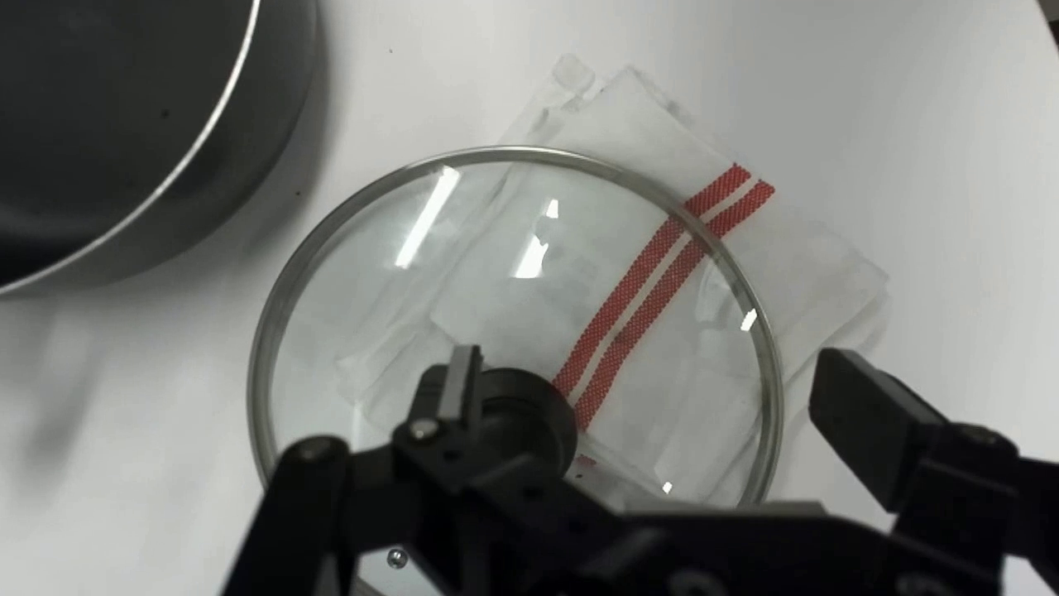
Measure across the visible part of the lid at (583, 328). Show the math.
Physical span ~ 23.3 cm
Opposite edges: (267, 301), (772, 345)
Span in pixels = sqrt((772 - 267)**2 + (345 - 301)**2) = 507 px
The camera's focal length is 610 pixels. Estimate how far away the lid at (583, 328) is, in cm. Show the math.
Distance from the camera = focal length * physical span / span in pixels = 610 * 23.3 / 507 = 28.0 cm
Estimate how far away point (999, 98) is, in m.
0.303
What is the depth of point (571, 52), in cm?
29.4
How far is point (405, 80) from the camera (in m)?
0.291
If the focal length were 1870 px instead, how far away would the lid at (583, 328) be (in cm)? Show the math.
Distance from the camera = focal length * physical span / span in pixels = 1870 * 23.3 / 507 = 85.9 cm
